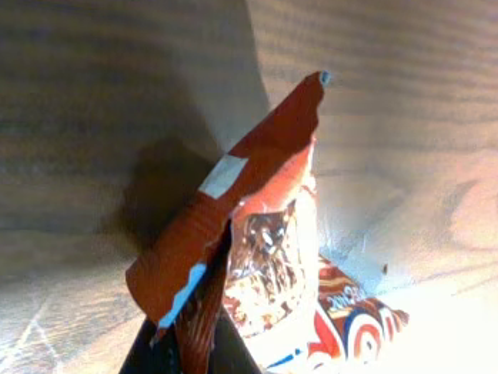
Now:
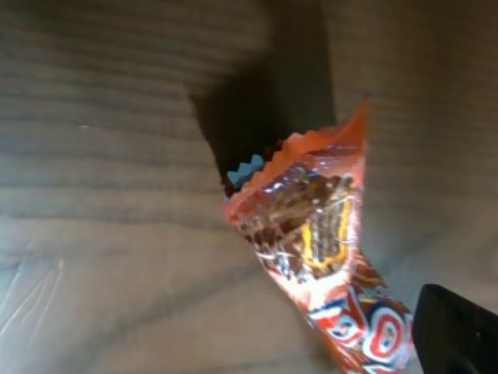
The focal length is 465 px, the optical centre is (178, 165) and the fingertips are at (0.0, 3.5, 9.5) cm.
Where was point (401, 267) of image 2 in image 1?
[361, 244]
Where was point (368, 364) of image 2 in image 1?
out of view
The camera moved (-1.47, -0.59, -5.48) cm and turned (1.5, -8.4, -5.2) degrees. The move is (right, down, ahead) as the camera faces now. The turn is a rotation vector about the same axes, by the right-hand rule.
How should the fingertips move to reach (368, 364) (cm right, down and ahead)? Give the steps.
In image 1: out of view, so can't triangulate
Estimated depth ≈ 18.2 cm
Right of the camera = (x - centre x) * depth / focal length = (368 - 178) * 18.2 / 465 = 7.4 cm
Down from the camera = (y - centre y) * depth / focal length = (364 - 165) * 18.2 / 465 = 7.8 cm
From the fingertips = (right, down, depth) - fingertips = (7.4, 7.8, 18.2) - (0.0, 3.5, 9.5) = (7.4, 4.3, 8.7) cm
Is that point where the fingertips would close? no
